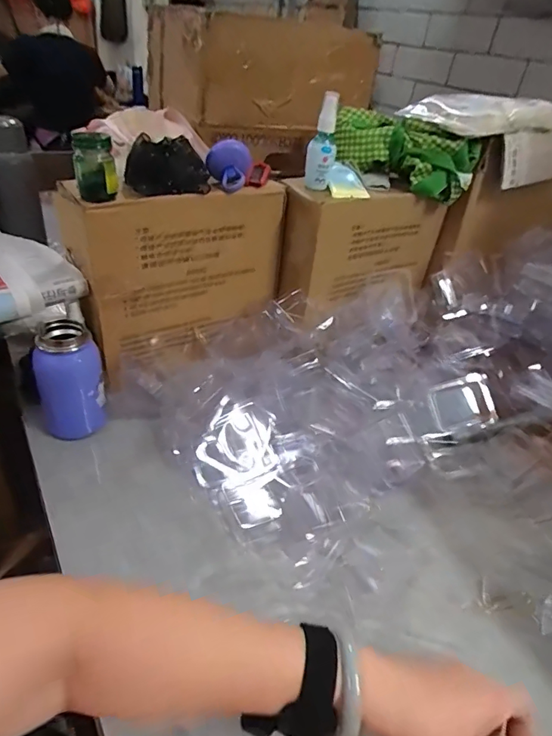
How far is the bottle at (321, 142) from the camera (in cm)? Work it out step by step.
Edge pixels: (329, 91), (316, 191)
Actual size ≈ 14.0 cm
Size in pixels = sqrt((329 - 316)^2 + (191 - 91)^2) = 101 px
Focal length ≈ 470 px
Distance = focal length * actual size / size in pixels = 470 * 14.0 / 101 = 65.1 cm
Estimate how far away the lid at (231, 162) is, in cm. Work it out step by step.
Edge pixels: (229, 138), (229, 193)
Actual size ≈ 7.1 cm
Size in pixels = 193 - 138 = 55 px
Distance = focal length * actual size / size in pixels = 470 * 7.1 / 55 = 60.7 cm
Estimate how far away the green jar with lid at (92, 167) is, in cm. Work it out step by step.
Edge pixels: (88, 131), (98, 203)
Actual size ≈ 8.1 cm
Size in pixels = sqrt((98 - 88)^2 + (203 - 131)^2) = 73 px
Distance = focal length * actual size / size in pixels = 470 * 8.1 / 73 = 52.2 cm
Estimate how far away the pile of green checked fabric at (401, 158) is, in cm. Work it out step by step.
Edge pixels: (335, 132), (473, 176)
Actual size ≈ 22.3 cm
Size in pixels = sqrt((473 - 335)^2 + (176 - 132)^2) = 145 px
Distance = focal length * actual size / size in pixels = 470 * 22.3 / 145 = 72.3 cm
